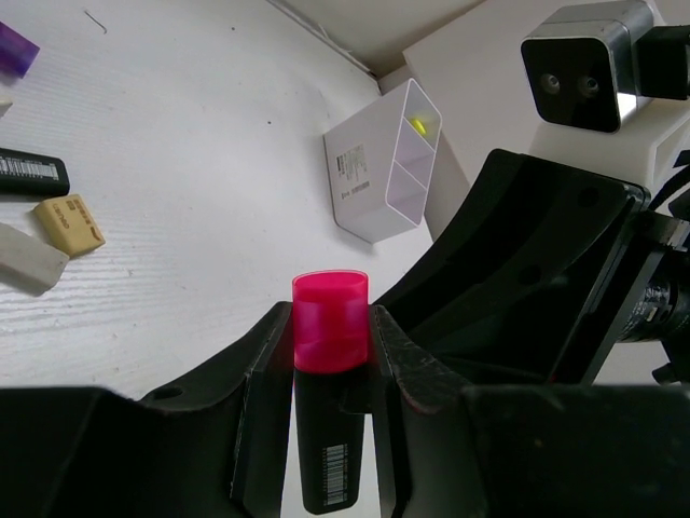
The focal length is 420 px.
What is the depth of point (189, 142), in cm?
34.9
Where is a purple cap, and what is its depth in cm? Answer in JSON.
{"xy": [19, 62], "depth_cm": 23.9}
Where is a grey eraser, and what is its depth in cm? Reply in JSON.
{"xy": [29, 259], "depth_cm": 21.3}
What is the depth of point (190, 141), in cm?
35.1
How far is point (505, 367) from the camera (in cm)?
16.1
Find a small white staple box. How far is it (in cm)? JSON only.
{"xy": [382, 151], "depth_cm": 49.2}
